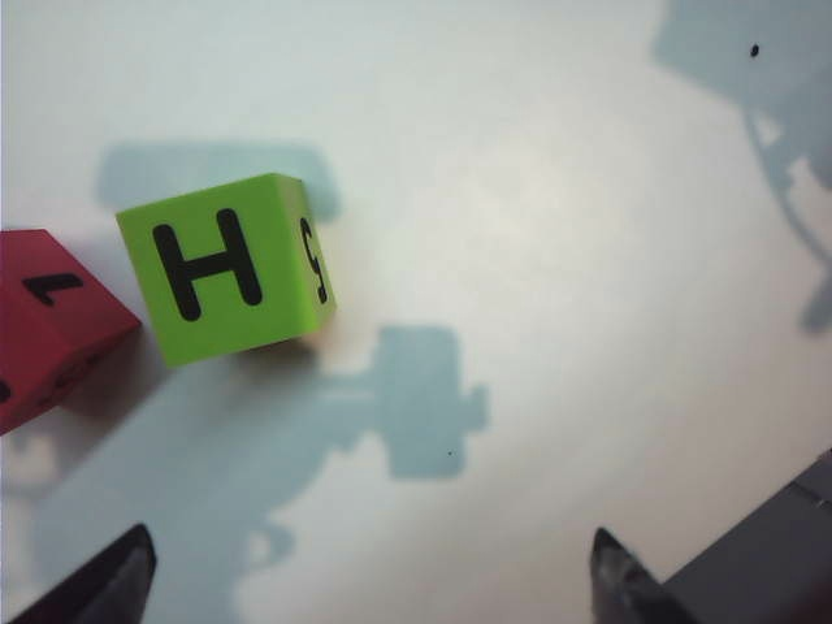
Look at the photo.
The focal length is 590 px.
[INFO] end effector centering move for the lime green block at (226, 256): 5.4 centimeters to the left and 0.6 centimeters up
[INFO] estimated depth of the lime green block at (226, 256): 18.3 centimeters
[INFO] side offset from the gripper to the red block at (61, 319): 11.1 centimeters to the left
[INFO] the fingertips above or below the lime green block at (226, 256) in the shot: below
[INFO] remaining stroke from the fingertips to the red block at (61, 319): 10.3 centimeters
